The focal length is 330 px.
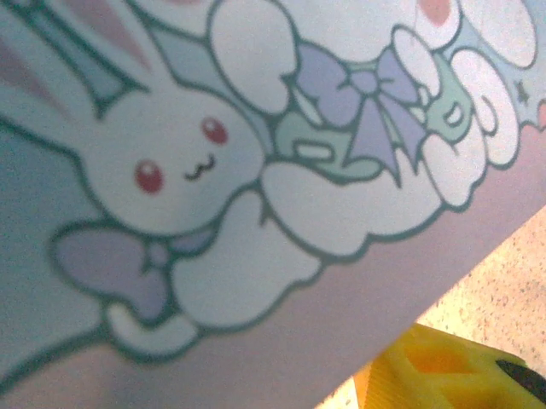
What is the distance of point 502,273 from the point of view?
0.206 metres

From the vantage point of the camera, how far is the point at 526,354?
0.208m

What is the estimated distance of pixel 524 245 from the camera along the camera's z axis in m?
0.230

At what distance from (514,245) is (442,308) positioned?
3.87 inches

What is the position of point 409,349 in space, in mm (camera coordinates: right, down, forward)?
(30, 31, 71)

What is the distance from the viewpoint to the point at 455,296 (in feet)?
0.568

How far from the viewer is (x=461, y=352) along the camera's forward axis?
6.6cm

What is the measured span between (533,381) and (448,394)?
1.5cm

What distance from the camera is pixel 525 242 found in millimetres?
232

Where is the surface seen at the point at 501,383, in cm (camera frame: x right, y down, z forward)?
(3.9, 3.1, 5.6)

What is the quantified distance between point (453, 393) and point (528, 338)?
21.2cm

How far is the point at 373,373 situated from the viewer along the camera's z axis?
0.066 metres

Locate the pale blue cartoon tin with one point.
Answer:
(213, 171)

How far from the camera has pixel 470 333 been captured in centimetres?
17.6
